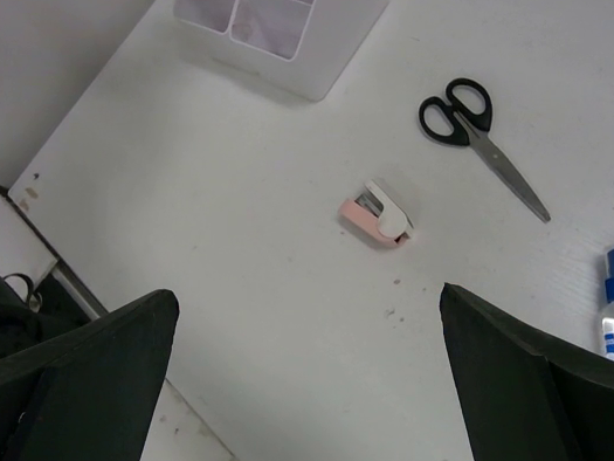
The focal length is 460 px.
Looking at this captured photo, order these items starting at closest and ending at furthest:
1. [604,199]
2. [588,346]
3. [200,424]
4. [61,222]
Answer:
[588,346]
[604,199]
[200,424]
[61,222]

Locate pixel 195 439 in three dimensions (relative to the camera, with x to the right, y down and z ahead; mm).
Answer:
(-101, 190, 419)

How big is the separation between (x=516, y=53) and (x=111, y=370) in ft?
1.443

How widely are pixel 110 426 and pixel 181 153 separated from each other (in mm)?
471

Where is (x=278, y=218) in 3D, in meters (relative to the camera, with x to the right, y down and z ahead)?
(-0.028, -0.012, 0.463)

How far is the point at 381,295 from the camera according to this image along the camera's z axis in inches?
15.58

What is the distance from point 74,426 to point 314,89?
0.427m

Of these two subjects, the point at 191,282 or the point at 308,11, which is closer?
the point at 308,11

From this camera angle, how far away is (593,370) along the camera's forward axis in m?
0.076

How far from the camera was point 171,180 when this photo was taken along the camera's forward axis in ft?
1.765

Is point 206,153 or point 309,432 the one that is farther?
point 206,153

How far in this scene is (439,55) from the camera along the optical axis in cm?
45.1

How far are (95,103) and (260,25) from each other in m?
0.285

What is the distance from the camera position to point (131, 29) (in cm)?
70.0

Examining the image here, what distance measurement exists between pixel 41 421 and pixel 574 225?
375 millimetres

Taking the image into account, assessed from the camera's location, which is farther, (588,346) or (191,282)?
(191,282)

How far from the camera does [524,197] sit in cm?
37.3

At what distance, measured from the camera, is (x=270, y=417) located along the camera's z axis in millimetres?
399

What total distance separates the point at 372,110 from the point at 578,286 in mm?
246

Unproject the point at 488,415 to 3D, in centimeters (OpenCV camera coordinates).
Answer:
(4.3, 4.4, 10.6)

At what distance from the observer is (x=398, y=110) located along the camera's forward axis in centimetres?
44.9

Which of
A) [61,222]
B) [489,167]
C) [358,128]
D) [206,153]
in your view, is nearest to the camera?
[489,167]

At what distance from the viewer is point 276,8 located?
0.457 m
